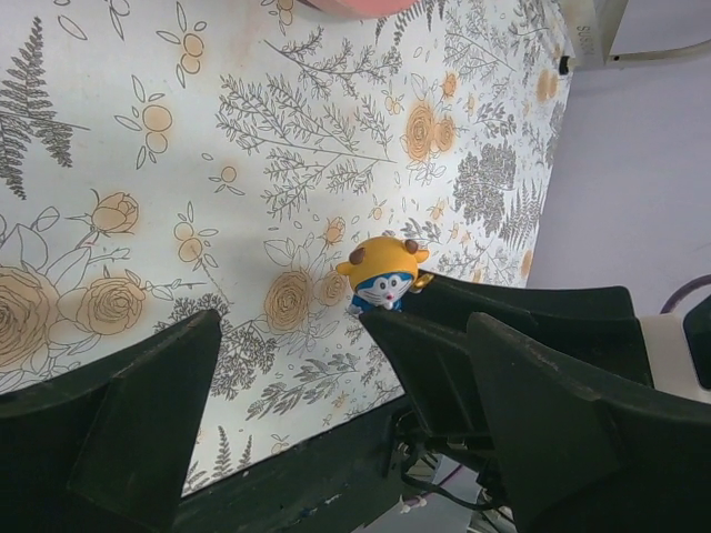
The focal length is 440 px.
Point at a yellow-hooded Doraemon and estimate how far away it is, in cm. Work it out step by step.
Location: (381, 269)
Edges: (380, 237), (386, 308)
Size in the image = sqrt((386 - 380)^2 + (308 - 237)^2) = 71 px
Real size ≈ 3.0 cm
Distance from the camera = focal length * real size / size in the image = 440 * 3.0 / 71 = 18.6 cm
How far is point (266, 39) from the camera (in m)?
0.22
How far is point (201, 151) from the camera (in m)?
0.20
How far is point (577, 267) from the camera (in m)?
0.64
